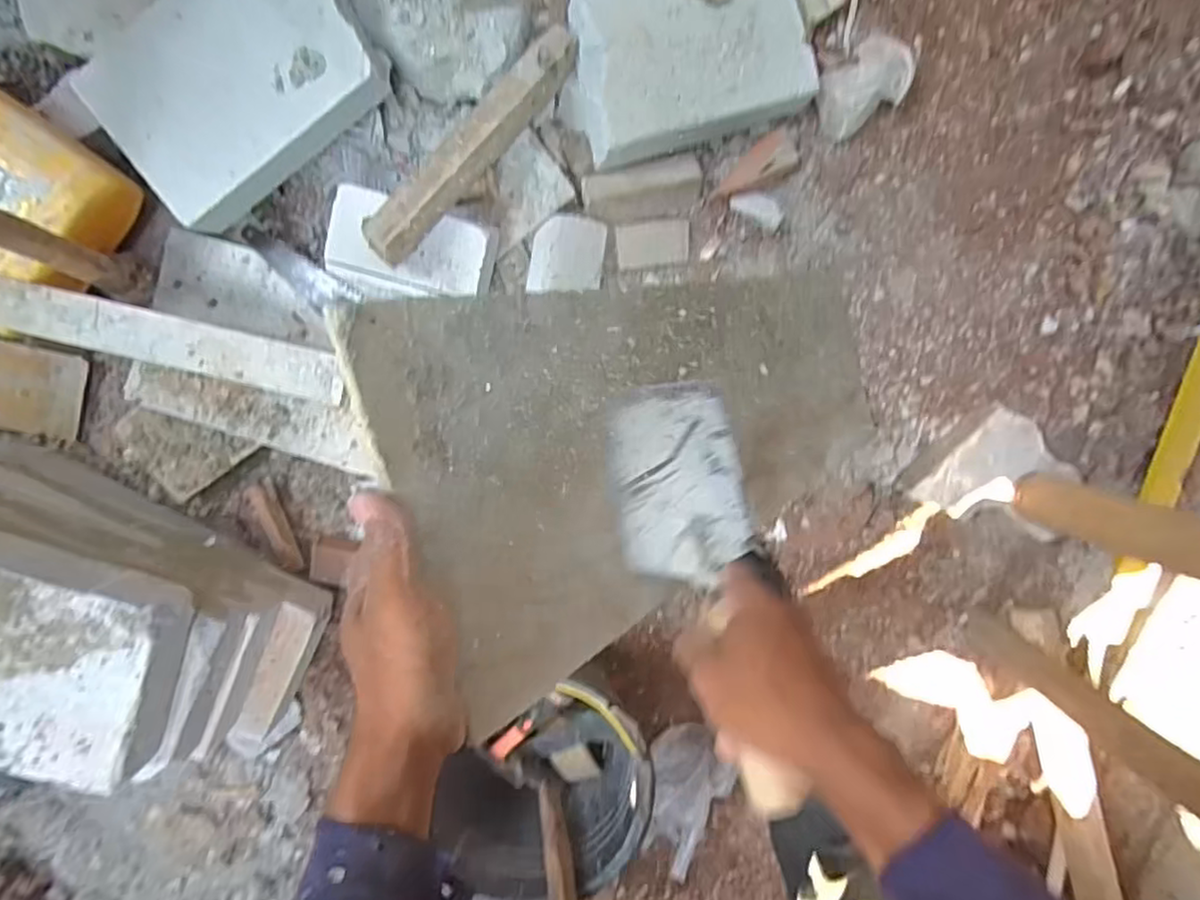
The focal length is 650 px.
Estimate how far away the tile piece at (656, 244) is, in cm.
88.9
